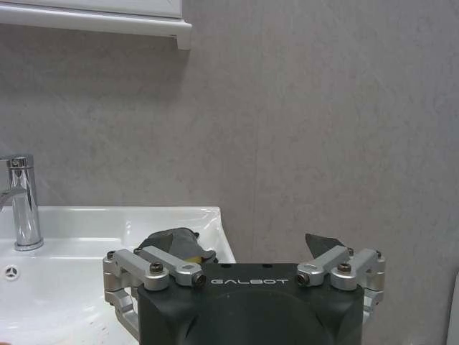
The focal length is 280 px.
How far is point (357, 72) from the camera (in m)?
0.70
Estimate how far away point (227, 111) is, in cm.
67.1
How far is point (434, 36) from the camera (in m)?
0.71
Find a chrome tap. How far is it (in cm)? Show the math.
Pixel: (21, 176)
Edges: (13, 154), (24, 250)
Apparent size = √((24 − 13)² + (250 − 154)²) = 97 px
Actual size ≈ 19.5 cm
Distance from the camera = focal length × actual size / apparent size = 280 × 19.5 / 97 = 56.3 cm
